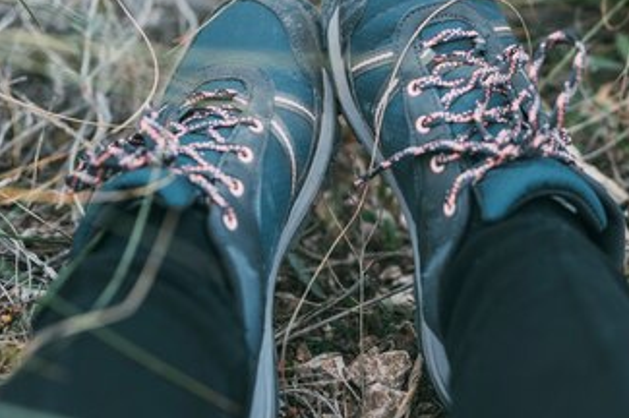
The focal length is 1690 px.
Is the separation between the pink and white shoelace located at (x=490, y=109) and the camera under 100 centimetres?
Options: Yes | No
Yes
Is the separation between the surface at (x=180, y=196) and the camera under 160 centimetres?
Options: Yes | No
Yes
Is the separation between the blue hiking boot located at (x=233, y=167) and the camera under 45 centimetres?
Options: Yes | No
No
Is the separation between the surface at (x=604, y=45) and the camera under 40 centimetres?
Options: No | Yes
No
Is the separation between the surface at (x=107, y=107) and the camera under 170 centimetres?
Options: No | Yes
Yes
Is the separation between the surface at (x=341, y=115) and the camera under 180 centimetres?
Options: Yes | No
Yes
